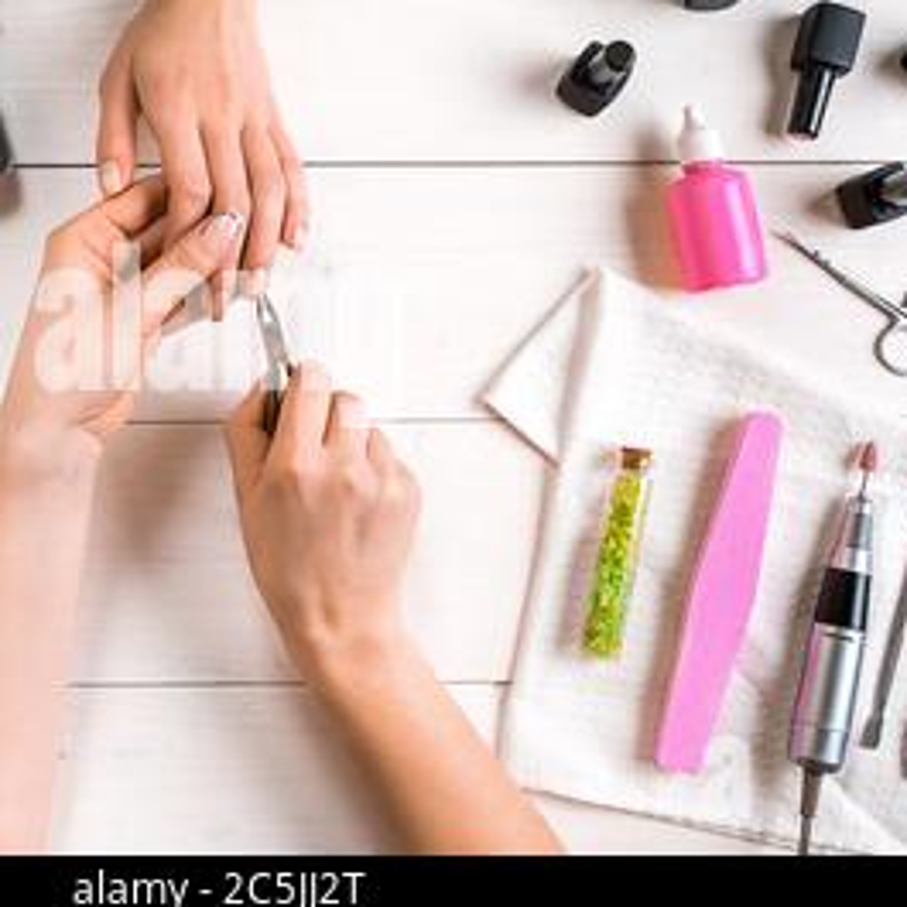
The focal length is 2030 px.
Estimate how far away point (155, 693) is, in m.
0.982
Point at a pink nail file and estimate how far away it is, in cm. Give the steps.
Position in the image: (720, 597)
Edge pixels: (675, 771), (768, 415)
Size in pixels = √((768 - 675)² + (771 - 415)²) = 368 px
Actual size ≈ 17.4 cm
Distance from the camera = focal length · actual size / size in pixels = 2030 · 17.4 / 368 = 96.0 cm
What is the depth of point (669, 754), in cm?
96.2
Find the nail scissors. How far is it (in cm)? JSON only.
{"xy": [895, 313], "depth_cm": 98.2}
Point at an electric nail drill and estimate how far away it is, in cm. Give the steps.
Position in the image: (833, 655)
Edge pixels: (802, 853), (871, 446)
Size in pixels = √((871 - 802)² + (853 - 446)²) = 413 px
Actual size ≈ 19.2 cm
Distance from the camera = focal length · actual size / size in pixels = 2030 · 19.2 / 413 = 94.4 cm
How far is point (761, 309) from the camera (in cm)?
98.8
